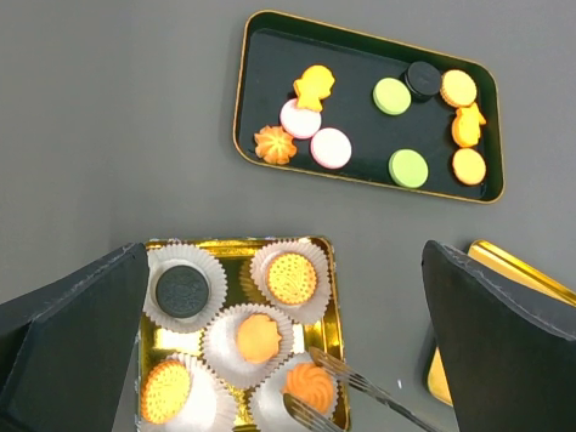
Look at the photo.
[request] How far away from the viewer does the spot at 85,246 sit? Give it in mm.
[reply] 419 millimeters
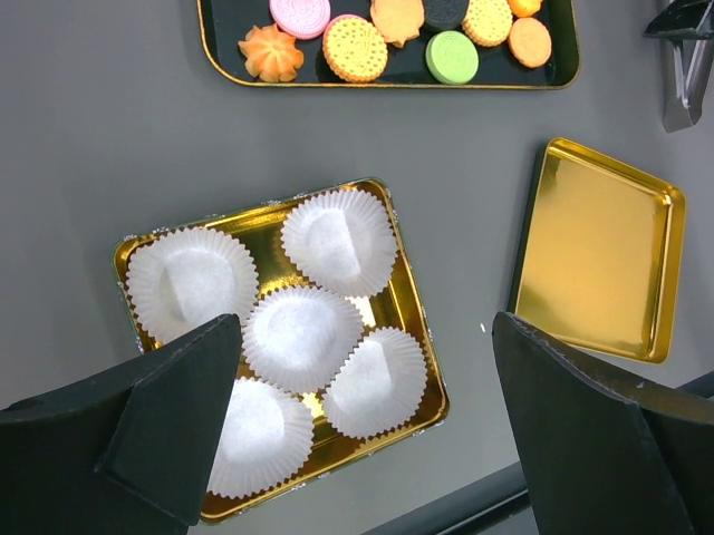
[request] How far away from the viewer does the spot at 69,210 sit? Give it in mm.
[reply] 273 millimeters
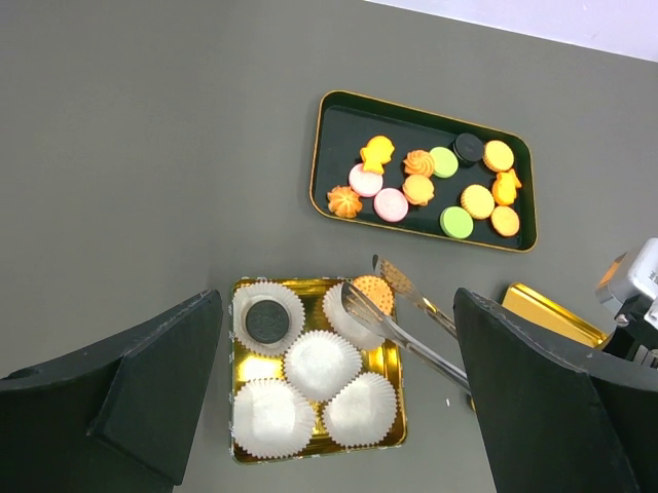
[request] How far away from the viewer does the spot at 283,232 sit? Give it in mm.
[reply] 474 millimeters
